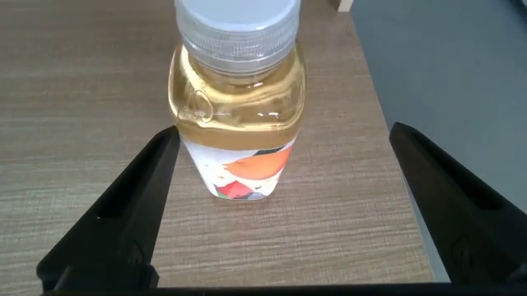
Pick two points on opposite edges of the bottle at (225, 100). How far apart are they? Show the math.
Real size ≈ 6.0 cm
Endpoints: (168, 100), (304, 100)
Size in pixels = 304 − 168 = 136 px
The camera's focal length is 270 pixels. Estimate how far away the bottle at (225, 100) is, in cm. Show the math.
Depth = focal length × real size / size in pixels = 270 × 6.0 / 136 = 11.9 cm
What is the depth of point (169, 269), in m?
0.210
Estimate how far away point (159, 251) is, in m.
0.215
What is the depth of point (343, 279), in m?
0.216
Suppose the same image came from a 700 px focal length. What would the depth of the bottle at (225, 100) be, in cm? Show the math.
Depth = focal length × real size / size in pixels = 700 × 6.0 / 136 = 30.9 cm
